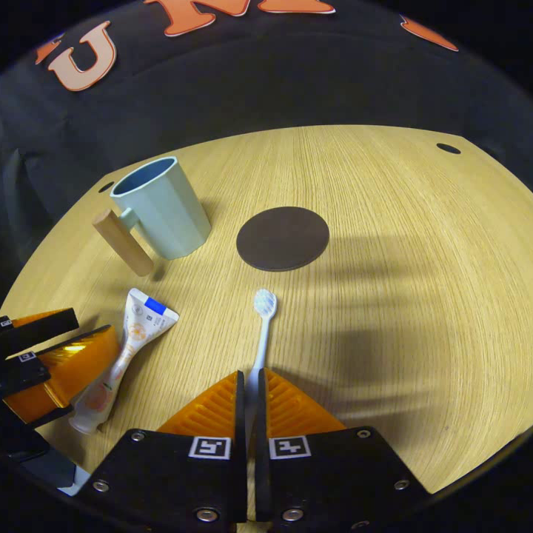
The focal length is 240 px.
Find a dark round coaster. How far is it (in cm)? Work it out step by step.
Location: (283, 239)
Edges: (237, 239), (329, 239)
Span in the image = 329 - 237 = 92 px
Physical span ≈ 8.3 cm
Depth = focal length · physical span / span in the image = 240 · 8.3 / 92 = 21.7 cm
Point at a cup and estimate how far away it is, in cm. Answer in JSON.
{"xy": [154, 195], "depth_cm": 17.2}
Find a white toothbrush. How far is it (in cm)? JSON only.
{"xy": [266, 300], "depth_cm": 16.7}
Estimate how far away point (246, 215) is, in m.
0.245
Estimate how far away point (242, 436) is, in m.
0.074
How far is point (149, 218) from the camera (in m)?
0.185
